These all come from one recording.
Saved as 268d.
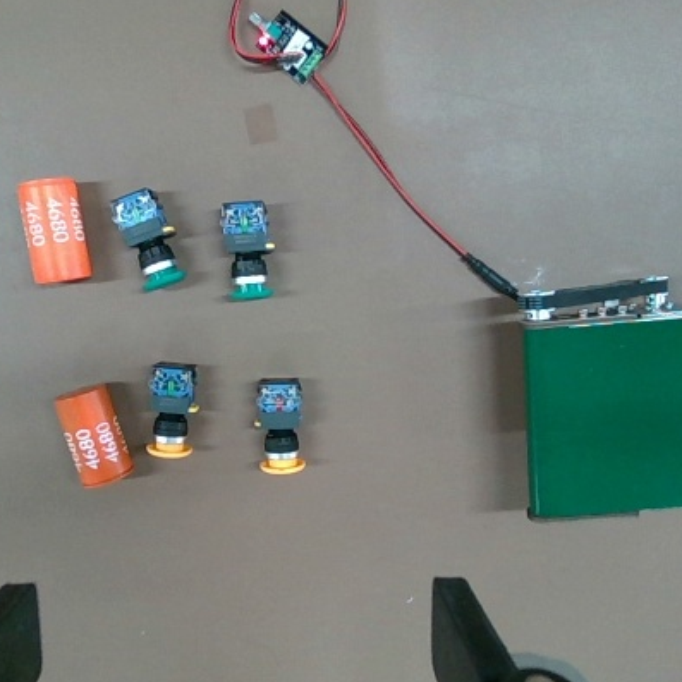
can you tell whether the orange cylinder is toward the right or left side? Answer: Left
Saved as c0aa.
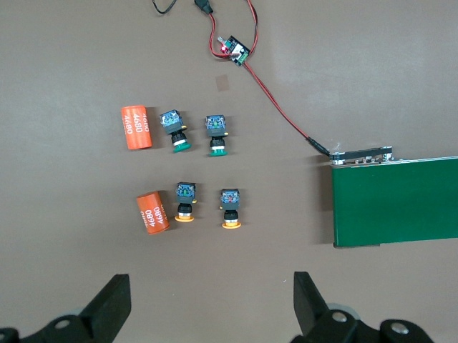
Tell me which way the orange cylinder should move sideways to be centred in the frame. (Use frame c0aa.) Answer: Right
